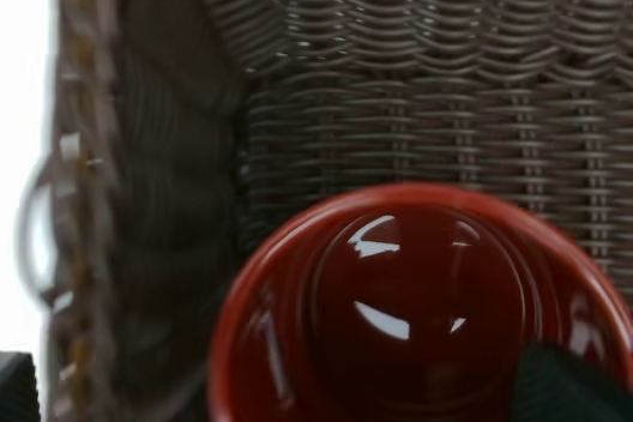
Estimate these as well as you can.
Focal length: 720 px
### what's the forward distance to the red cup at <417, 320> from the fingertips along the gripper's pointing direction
3.3 inches in the pointing direction.

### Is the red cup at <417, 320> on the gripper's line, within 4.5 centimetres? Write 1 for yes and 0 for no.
0

